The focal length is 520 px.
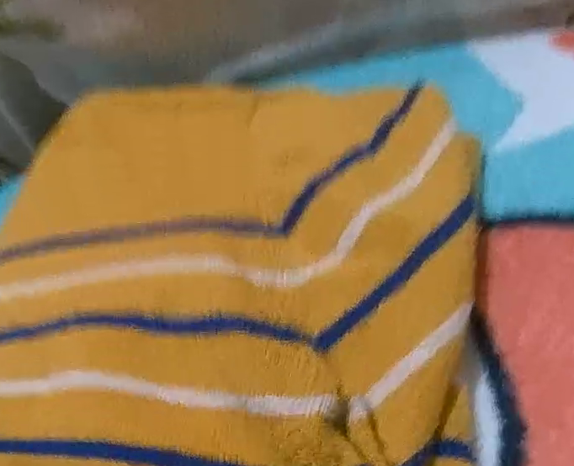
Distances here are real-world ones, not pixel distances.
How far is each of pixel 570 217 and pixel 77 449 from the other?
0.19 meters

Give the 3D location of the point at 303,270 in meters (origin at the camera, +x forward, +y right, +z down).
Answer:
(0.154, 0.005, 0.011)

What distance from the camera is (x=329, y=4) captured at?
260 mm

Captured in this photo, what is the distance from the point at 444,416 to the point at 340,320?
0.125ft

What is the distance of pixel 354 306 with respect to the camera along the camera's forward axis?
14.2 cm

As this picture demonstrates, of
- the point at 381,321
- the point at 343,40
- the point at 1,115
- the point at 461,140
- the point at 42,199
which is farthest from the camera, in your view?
the point at 1,115

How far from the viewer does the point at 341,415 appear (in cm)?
11.6

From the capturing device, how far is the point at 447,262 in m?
0.14

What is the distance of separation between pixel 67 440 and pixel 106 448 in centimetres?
1.8

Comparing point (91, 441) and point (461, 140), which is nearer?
point (91, 441)

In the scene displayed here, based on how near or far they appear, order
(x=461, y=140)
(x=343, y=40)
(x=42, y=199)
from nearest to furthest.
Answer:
(x=461, y=140) → (x=42, y=199) → (x=343, y=40)

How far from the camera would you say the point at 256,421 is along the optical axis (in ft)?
0.39

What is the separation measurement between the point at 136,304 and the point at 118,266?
0.081ft

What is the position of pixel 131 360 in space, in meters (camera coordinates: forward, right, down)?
(0.145, -0.046, 0.037)

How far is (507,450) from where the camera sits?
139 millimetres

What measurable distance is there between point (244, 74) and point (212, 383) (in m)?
0.22

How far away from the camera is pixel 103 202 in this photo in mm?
213

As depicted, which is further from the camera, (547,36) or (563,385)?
(547,36)

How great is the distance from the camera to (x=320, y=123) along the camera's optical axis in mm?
194

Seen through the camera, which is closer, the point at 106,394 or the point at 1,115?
the point at 106,394

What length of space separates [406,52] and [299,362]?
213mm

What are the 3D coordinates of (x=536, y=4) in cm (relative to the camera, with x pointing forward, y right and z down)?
(24.0, 13.4, -13.1)

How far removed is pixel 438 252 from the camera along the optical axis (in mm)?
145
